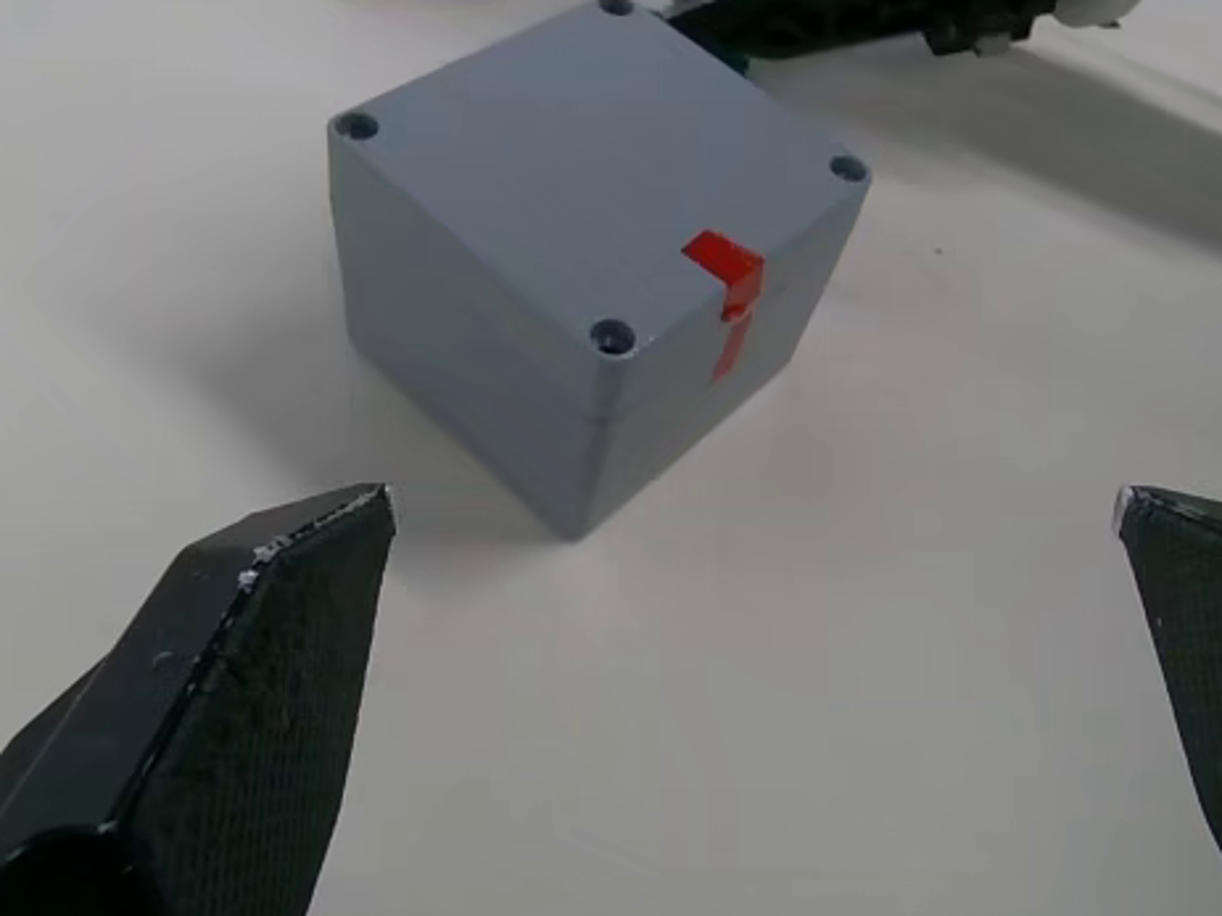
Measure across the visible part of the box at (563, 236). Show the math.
True size ≈ 9.2 cm
Endpoints: (414, 400), (720, 65)
Size in pixels = sqrt((720 - 414)^2 + (400 - 65)^2) = 454 px
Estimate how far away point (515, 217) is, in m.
0.178
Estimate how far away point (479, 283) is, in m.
0.175
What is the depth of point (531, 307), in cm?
16.9
